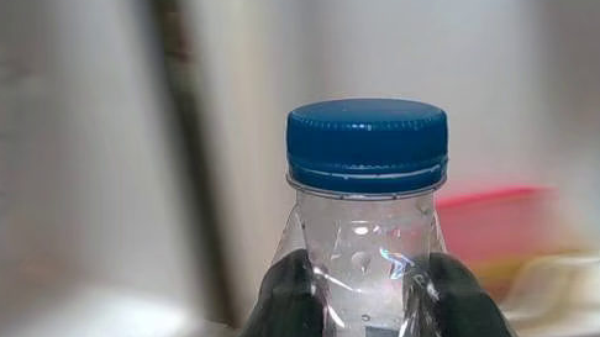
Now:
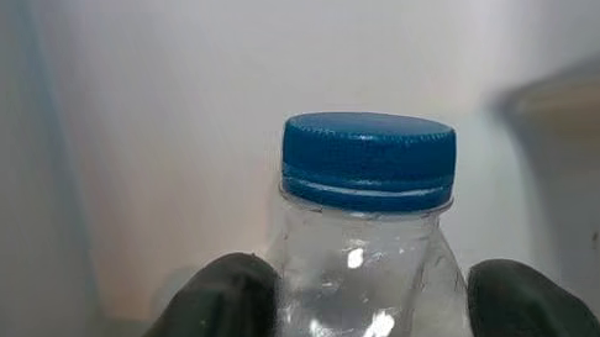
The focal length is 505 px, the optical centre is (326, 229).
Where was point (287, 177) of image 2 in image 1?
on the gripper
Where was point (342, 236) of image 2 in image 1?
moved
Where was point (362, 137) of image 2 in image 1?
moved
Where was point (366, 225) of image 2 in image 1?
moved
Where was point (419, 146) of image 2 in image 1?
on the gripper
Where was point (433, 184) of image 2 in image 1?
on the gripper
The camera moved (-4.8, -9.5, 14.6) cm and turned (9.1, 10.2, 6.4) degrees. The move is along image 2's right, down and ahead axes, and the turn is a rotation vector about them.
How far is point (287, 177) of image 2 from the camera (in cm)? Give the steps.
Same point in image 1: it moves with the camera, so can't triangulate
Depth ≈ 9.2 cm
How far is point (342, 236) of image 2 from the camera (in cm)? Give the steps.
Same point in image 1: it moved, so can't triangulate
Depth ≈ 9.2 cm
